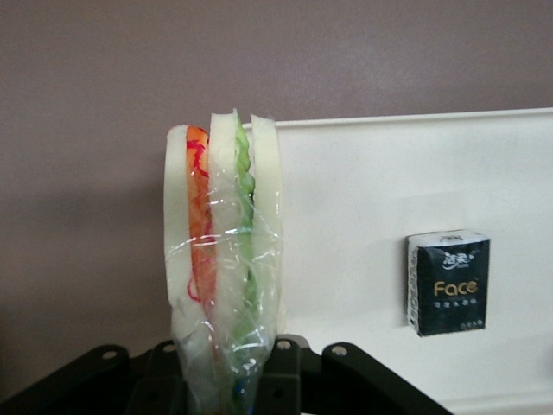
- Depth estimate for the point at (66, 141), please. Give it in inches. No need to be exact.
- About 9 inches
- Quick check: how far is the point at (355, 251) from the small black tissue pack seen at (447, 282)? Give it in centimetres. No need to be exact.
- About 7 centimetres
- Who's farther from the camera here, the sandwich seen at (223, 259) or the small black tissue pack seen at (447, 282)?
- The small black tissue pack
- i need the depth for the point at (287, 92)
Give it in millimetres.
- About 235 millimetres
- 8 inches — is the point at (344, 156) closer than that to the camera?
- No
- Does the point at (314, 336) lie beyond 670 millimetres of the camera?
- No
